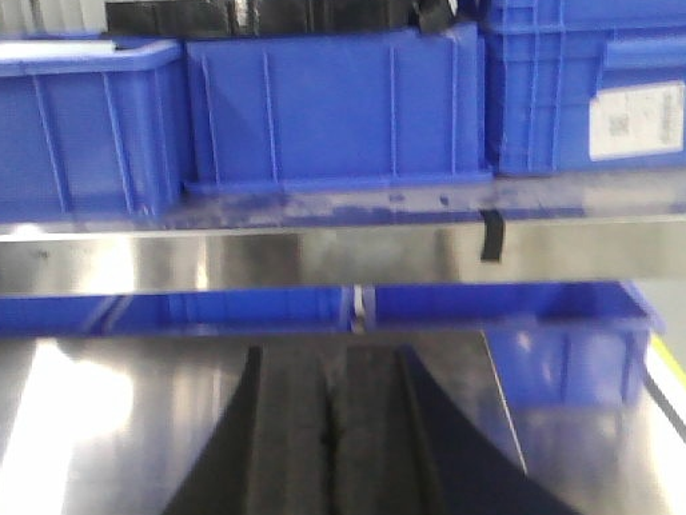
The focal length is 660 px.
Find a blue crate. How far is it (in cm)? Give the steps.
Position in the image: (315, 112)
Opposite edges: (193, 119), (482, 101)
Size in the image = sqrt((482 - 193)^2 + (119 - 101)^2) = 290 px
Actual size ≈ 32.9 cm
Distance from the camera = focal length * actual size / size in the image = 660 * 32.9 / 290 = 74.9 cm
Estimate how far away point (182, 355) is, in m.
0.591
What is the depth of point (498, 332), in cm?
108.0
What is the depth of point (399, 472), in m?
0.086
